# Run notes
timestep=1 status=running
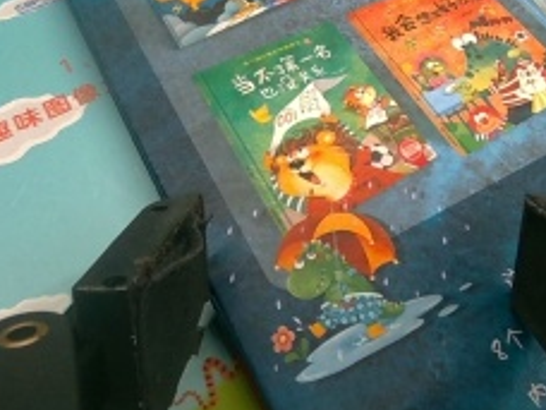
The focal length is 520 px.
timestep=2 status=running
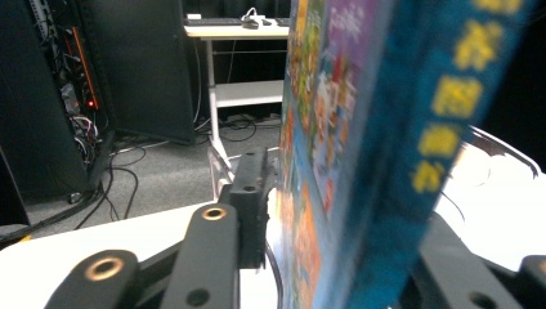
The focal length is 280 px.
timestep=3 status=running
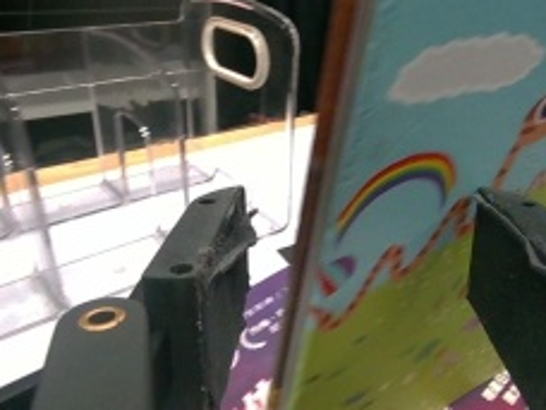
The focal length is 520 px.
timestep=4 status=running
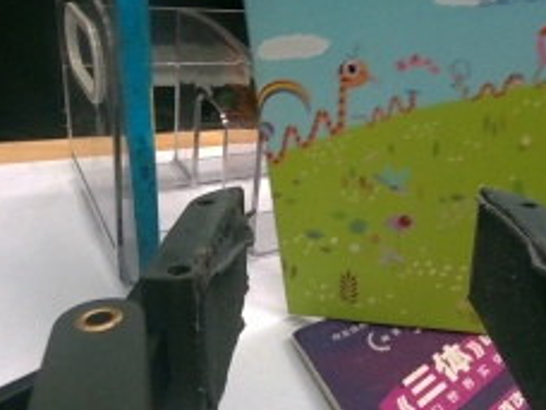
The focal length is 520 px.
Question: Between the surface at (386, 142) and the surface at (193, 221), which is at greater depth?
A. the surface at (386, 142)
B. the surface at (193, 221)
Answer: A

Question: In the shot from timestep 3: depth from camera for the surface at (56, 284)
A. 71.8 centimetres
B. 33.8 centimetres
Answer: B

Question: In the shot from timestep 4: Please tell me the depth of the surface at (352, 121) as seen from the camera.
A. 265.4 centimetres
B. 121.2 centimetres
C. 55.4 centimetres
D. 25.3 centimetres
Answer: D

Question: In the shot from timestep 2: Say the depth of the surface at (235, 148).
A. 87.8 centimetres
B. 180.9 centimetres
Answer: B

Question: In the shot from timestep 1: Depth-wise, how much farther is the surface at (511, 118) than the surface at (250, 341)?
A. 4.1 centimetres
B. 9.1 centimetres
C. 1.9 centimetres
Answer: A

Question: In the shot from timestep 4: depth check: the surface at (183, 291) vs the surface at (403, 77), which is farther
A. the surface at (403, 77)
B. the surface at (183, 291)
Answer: A

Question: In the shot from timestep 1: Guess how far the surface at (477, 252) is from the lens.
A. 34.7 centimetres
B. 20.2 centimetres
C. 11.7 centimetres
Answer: C

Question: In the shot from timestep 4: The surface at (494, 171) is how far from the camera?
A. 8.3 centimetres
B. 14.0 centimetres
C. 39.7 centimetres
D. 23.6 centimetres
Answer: D

